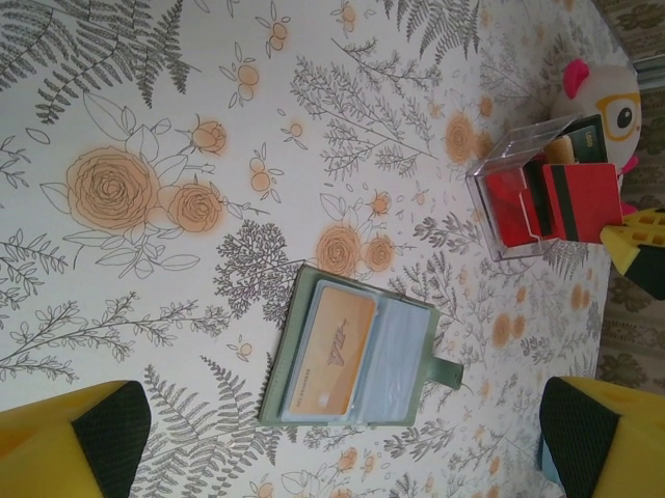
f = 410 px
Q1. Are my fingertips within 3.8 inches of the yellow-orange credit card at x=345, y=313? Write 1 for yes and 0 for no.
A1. 0

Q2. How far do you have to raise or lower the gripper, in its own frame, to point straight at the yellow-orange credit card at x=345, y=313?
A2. down by 3.6 inches

